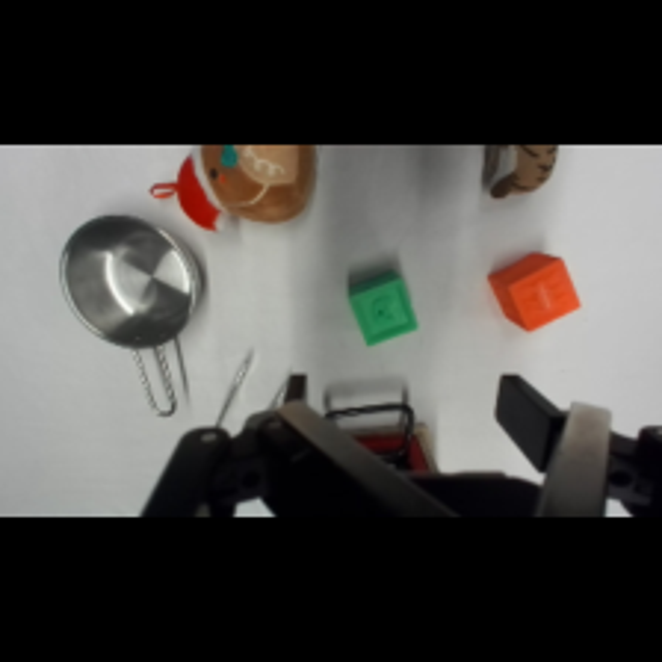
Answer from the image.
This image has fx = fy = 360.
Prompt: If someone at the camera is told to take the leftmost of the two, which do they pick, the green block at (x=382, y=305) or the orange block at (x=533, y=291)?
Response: the green block

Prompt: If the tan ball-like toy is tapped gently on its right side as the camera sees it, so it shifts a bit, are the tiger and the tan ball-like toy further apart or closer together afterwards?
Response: further apart

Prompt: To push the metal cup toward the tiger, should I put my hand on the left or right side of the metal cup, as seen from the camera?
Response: left

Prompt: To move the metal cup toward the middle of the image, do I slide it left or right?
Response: right

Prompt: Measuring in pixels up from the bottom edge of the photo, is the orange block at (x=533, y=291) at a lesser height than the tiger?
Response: yes

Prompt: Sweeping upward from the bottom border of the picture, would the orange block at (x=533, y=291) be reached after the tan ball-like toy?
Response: no

